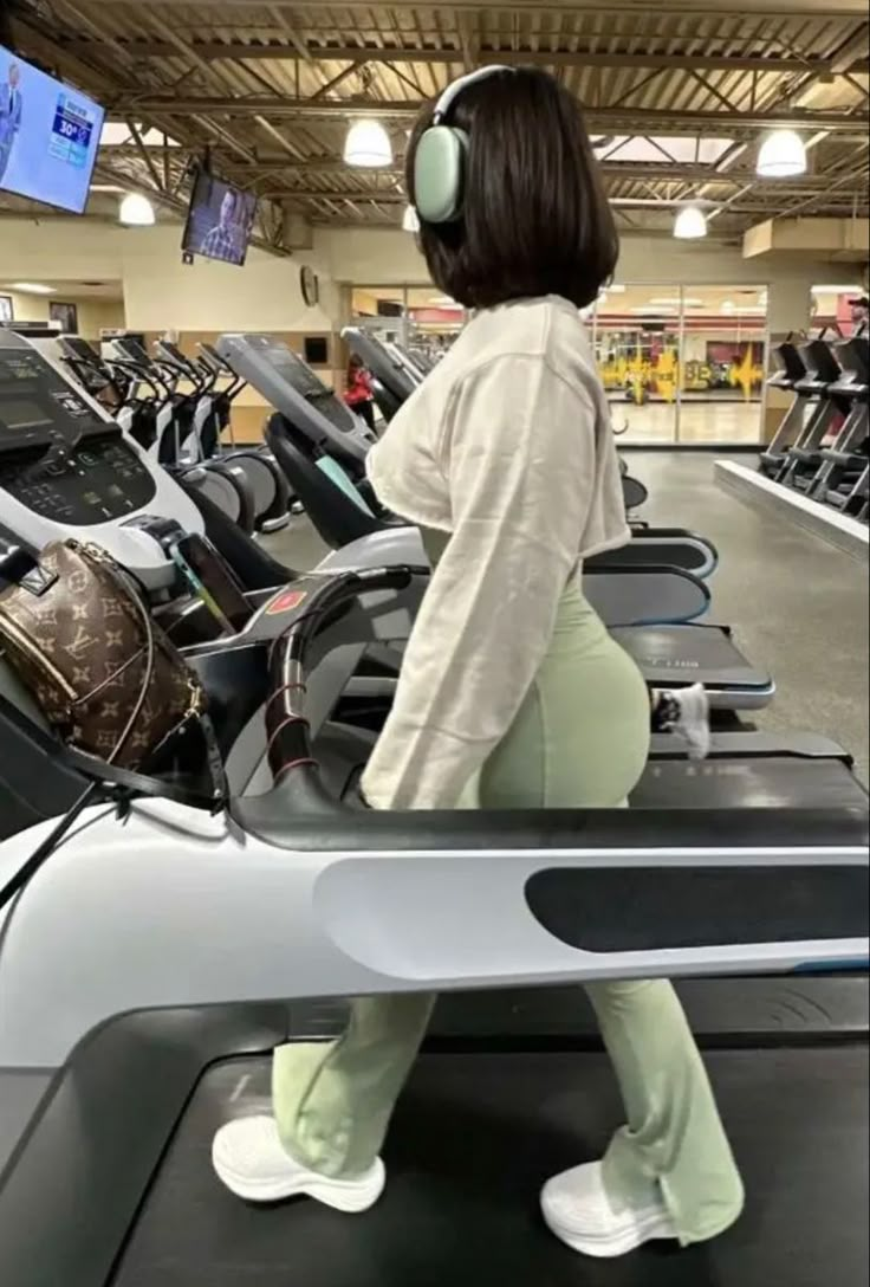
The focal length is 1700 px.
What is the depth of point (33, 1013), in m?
1.968
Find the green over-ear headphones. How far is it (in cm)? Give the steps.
Location: (445, 157)
Opposite edges: (428, 222), (469, 72)
Apparent size = √((469 - 428)² + (222 - 72)²) = 156 px
Physical size ≈ 17.8 cm
Distance from the camera = focal length × physical size / apparent size = 1700 × 17.8 / 156 = 194.0 cm
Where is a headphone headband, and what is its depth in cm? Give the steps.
Location: (461, 86)
Opposite edges: (433, 116), (499, 63)
Apparent size = √((499 - 433)² + (116 - 63)²) = 85 px
Physical size ≈ 9.9 cm
Distance from the camera = focal length × physical size / apparent size = 1700 × 9.9 / 85 = 198.0 cm
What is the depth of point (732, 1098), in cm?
255.9
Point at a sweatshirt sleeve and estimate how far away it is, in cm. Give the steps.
Location: (489, 580)
Opposite edges: (423, 807), (544, 360)
Apparent size = √((544 - 423)² + (807 - 360)²) = 463 px
Physical size ≈ 51.6 cm
Distance from the camera = focal length × physical size / apparent size = 1700 × 51.6 / 463 = 189.5 cm
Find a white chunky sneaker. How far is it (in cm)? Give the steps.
Location: (279, 1171)
Opposite edges: (212, 1145), (376, 1200)
Apparent size = √((376 - 212)² + (1200 - 1145)²) = 173 px
Physical size ≈ 23.8 cm
Distance from the camera = focal length × physical size / apparent size = 1700 × 23.8 / 173 = 233.9 cm
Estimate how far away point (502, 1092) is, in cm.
257.2
